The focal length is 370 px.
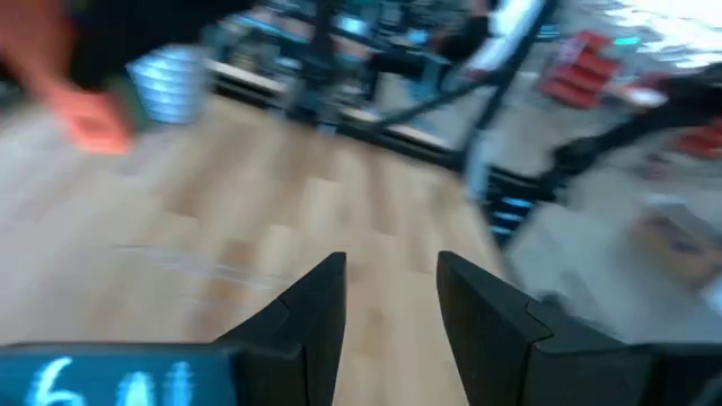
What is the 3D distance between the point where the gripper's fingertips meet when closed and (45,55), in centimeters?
14.2

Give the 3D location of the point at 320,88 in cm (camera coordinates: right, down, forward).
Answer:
(-8.5, -23.6, 73.1)

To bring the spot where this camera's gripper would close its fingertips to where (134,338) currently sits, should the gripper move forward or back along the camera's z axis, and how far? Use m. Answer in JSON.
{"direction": "forward", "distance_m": 0.192}

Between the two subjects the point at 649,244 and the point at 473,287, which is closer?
the point at 473,287

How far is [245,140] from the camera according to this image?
62.5 cm

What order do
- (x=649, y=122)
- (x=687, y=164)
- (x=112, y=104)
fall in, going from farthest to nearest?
(x=687, y=164), (x=649, y=122), (x=112, y=104)

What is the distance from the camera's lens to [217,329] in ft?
1.095

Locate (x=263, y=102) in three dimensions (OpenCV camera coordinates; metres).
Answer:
(-0.206, -0.214, 0.750)

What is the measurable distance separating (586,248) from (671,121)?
7.816 ft

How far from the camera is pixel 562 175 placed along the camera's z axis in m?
0.864

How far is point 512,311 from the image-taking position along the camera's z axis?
0.069 m

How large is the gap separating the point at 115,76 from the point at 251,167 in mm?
439

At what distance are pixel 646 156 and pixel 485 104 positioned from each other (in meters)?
4.980

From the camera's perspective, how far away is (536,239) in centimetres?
257.6

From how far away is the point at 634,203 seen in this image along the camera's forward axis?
398.7 cm

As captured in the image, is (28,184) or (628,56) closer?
(28,184)

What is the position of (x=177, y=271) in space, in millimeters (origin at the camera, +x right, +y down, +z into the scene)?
(-189, 66, 369)

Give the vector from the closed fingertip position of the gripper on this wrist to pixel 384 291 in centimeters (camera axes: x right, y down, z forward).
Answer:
(1.5, 8.5, 33.9)

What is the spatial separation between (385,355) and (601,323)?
2152 millimetres

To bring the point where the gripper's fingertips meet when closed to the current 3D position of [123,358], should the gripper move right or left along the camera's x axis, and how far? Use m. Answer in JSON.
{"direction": "left", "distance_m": 0.033}

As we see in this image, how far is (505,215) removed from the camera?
89.6 cm

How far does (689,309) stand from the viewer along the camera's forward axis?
8.155 ft

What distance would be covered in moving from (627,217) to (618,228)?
18.07 inches

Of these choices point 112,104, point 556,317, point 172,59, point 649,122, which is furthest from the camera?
point 649,122

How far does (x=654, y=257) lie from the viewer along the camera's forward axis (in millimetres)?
2999

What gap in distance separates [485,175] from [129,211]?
70.4 centimetres
